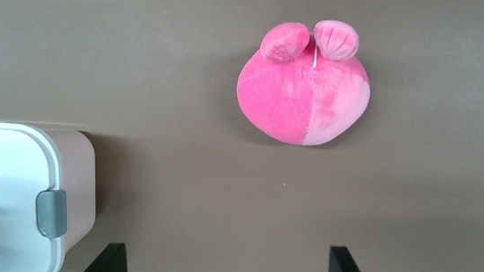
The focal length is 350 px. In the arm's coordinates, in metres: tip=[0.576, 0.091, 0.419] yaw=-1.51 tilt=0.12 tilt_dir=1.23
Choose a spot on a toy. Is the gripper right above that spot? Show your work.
Toy: at (302, 87)
Spot straight below the gripper: (272, 146)
Error right in the image ≈ 0.046 m
Error up in the image ≈ 0.090 m
Image right, in the arm's axes = (cos(yaw), sin(yaw)) = (cos(-1.51), sin(-1.51)) = (0.061, -0.998)
Image up, in the arm's axes = (-sin(yaw), cos(yaw)) = (0.998, 0.061)
Move = error right × image right + error up × image up = 0.046 × (0.061, -0.998) + 0.090 × (0.998, 0.061) = (0.093, -0.040) m
Goal = tip + move = (0.576, 0.091) + (0.093, -0.040) = (0.669, 0.051) m
Distance to move = √(0.093² + (-0.040)²) = 0.101 m
Lined up (within 0.02 m)? 0.101 ≥ 0.02, so no
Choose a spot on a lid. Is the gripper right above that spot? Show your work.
Lid: at (15, 193)
Spot straight below the gripper: (272, 146)
Error right in the image ≈ -0.340 m
Error up in the image ≈ -0.044 m
Image right, in the arm's axes = (cos(yaw), sin(yaw)) = (cos(-1.51), sin(-1.51)) = (0.061, -0.998)
Image up, in the arm's axes = (-sin(yaw), cos(yaw)) = (0.998, 0.061)
Move = error right × image right + error up × image up = -0.340 × (0.061, -0.998) + (-0.044) × (0.998, 0.061) = (-0.065, 0.337) m
Goal = tip + move = (0.576, 0.091) + (-0.065, 0.337) = (0.511, 0.428) m
Distance to move = √((-0.065)² + 0.337²) = 0.343 m
Lined up (within 0.02 m)? 0.343 ≥ 0.02, so no
